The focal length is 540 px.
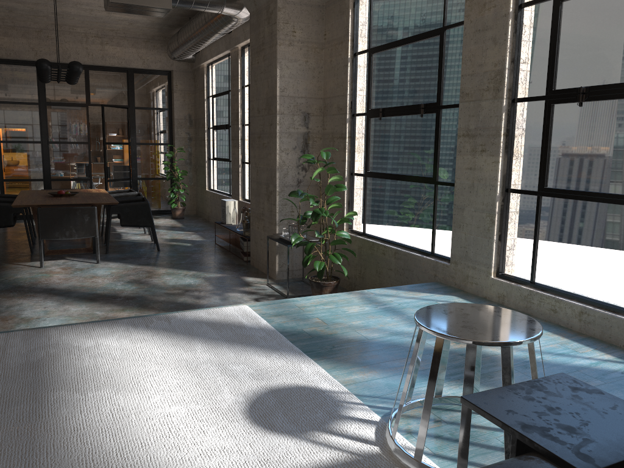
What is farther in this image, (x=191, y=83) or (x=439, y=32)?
(x=191, y=83)

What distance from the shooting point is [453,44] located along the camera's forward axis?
14.1ft

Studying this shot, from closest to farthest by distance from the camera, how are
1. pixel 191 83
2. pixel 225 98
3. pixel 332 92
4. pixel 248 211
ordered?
pixel 332 92 → pixel 248 211 → pixel 225 98 → pixel 191 83

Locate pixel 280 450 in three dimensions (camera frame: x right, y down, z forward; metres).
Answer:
(-0.11, 0.79, 1.96)

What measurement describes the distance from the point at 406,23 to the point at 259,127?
7.69 ft

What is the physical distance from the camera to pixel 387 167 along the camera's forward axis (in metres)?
5.25

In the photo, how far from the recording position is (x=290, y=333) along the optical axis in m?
3.20

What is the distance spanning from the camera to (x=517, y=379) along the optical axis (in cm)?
261

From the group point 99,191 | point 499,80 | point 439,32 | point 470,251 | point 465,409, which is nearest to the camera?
point 465,409

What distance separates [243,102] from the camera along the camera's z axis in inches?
355

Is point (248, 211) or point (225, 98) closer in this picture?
point (248, 211)

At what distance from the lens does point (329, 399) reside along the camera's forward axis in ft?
7.75

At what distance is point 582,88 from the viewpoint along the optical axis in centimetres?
325

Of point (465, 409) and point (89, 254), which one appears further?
point (89, 254)

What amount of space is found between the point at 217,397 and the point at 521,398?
52.2 inches

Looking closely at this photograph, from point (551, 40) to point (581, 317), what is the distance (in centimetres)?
176

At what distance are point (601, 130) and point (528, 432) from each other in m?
2.43

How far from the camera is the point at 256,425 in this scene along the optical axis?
6.99 ft

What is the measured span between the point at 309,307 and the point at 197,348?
3.31 ft

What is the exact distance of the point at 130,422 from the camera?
2.14m

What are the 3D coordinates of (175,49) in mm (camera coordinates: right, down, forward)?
(-2508, -3405, 9951)

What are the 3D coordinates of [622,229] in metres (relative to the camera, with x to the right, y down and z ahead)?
(1.78, -0.03, 3.10)

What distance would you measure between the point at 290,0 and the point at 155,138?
22.1 feet
